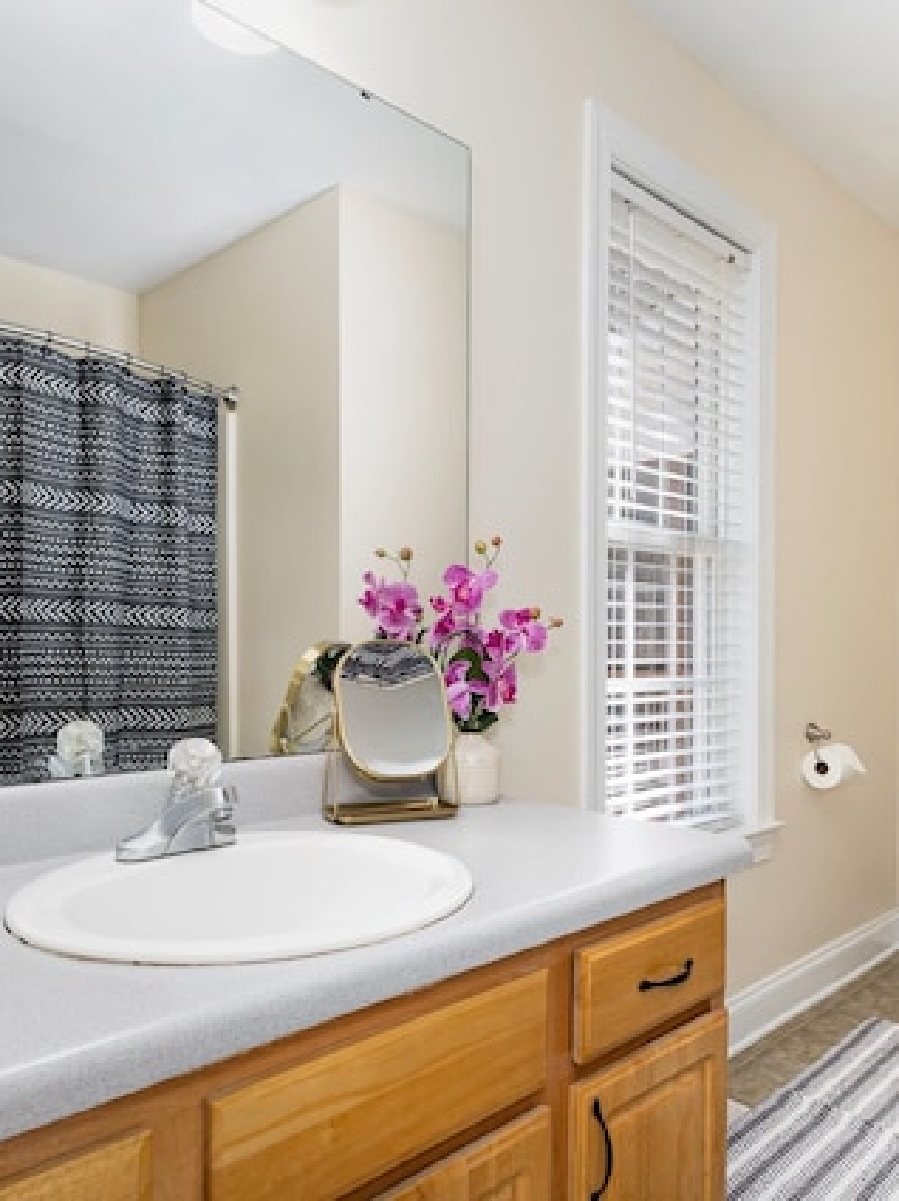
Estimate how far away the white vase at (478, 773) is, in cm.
157.2
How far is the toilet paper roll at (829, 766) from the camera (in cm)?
274.6
